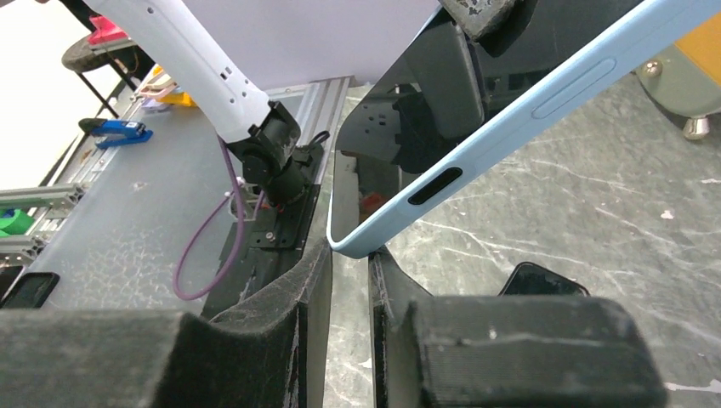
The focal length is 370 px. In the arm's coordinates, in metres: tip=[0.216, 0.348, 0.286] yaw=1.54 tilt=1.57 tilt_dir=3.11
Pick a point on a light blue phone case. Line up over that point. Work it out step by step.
Light blue phone case: at (656, 23)
Going straight down, the gripper lands at: (352, 248)
Gap right in the image ≈ 0.080 m
Gap up in the image ≈ -0.012 m (measured parallel to the ground, though from here the point appears above the landing spot)
Image right, in the arm's axes = (cos(yaw), sin(yaw)) = (cos(1.54), sin(1.54)) = (0.031, 1.000)
Image up, in the arm's axes = (-sin(yaw), cos(yaw)) = (-1.000, 0.031)
Move = gap right × image right + gap up × image up = 0.080 × (0.031, 1.000) + (-0.012) × (-1.000, 0.031) = (0.014, 0.080) m
Goal = tip + move = (0.216, 0.348) + (0.014, 0.080) = (0.230, 0.428) m
Length of the move = √(0.014² + 0.080²) = 0.081 m
Lined up before the move (within 0.02 m)? 0.081 ≥ 0.02, so no
